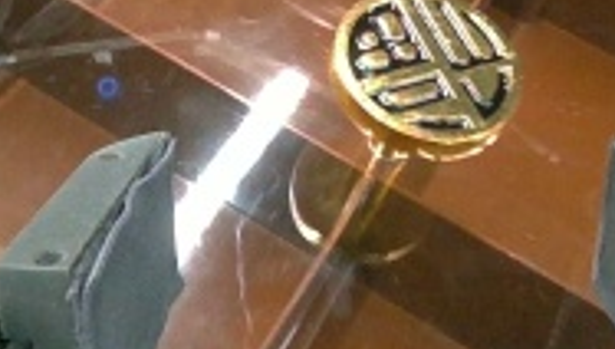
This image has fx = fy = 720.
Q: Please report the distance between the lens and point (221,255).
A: Point (221,255) sits about 191mm away.
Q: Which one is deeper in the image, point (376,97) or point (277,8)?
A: Point (277,8), by depth.
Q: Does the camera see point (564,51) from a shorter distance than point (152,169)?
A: No
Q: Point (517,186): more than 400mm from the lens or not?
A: No
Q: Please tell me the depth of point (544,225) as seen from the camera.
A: 210mm, roughly.
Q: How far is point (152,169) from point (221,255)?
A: About 104mm.
